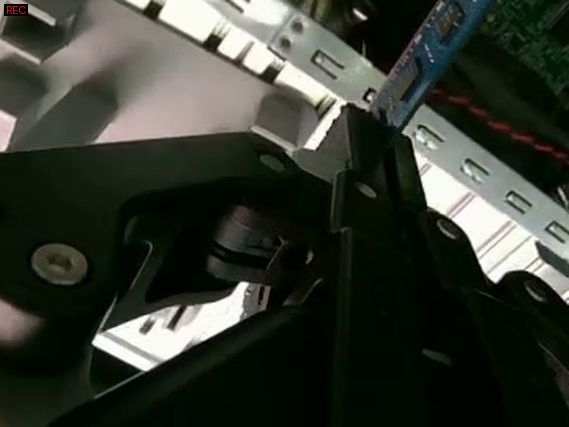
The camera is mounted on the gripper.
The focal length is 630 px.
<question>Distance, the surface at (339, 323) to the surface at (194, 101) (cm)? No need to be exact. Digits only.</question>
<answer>33</answer>
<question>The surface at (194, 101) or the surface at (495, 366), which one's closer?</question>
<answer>surface at (495, 366)</answer>
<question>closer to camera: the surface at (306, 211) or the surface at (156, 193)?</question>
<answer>surface at (156, 193)</answer>
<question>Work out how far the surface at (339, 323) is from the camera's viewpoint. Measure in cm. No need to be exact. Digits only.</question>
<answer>8</answer>
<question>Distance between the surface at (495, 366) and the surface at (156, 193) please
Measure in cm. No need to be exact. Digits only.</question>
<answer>6</answer>
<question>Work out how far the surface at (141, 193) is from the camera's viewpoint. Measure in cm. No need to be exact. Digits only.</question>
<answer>9</answer>
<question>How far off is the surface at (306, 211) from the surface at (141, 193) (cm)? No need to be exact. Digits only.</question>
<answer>3</answer>
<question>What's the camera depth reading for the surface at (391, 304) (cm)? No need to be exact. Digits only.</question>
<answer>9</answer>
